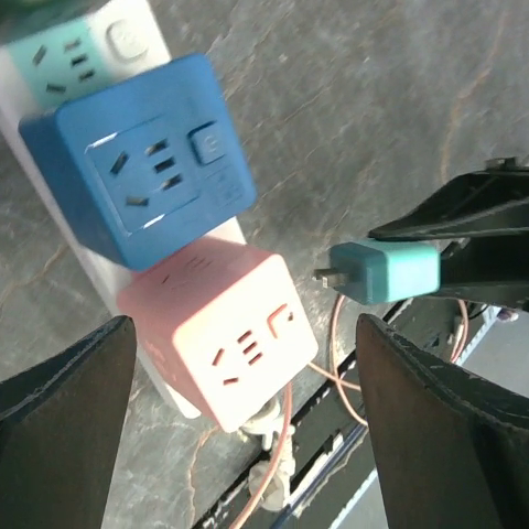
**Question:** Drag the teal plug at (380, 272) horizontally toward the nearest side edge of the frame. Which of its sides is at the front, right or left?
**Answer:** Right

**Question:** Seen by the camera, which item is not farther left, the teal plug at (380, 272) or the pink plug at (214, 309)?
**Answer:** The teal plug

